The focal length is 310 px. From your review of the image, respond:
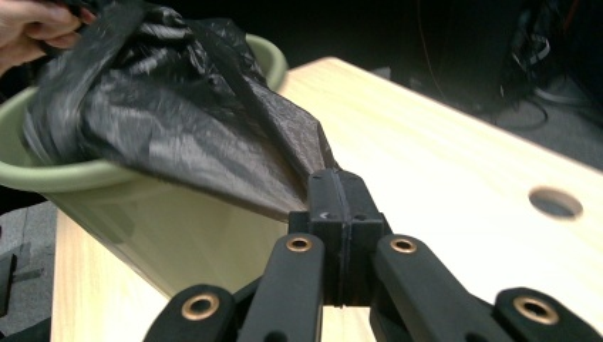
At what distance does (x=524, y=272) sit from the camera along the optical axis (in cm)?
28.9

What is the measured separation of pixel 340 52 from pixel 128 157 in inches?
59.56

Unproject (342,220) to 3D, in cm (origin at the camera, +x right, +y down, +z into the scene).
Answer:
(1.0, 1.2, 7.7)

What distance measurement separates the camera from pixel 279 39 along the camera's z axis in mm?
1341

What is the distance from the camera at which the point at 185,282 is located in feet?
0.75

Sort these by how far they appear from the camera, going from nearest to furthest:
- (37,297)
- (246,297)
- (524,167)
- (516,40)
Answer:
(246,297) → (524,167) → (37,297) → (516,40)

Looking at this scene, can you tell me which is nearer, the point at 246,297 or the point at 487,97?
the point at 246,297

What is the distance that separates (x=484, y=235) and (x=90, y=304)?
0.42m

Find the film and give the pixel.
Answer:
[178,121]

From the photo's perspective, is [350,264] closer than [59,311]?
Yes

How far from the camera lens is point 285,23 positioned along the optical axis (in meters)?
1.32

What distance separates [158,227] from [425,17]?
1.67 metres

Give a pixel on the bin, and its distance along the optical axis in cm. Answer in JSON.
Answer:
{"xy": [128, 207], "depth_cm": 17.6}

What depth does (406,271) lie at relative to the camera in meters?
0.06

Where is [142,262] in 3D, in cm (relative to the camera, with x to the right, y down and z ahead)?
(-11.0, 6.4, 21.4)

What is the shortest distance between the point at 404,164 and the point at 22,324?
138.8 centimetres

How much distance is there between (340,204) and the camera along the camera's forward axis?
0.281 feet

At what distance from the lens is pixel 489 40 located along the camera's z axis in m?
1.41

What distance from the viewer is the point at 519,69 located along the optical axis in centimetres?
159.8
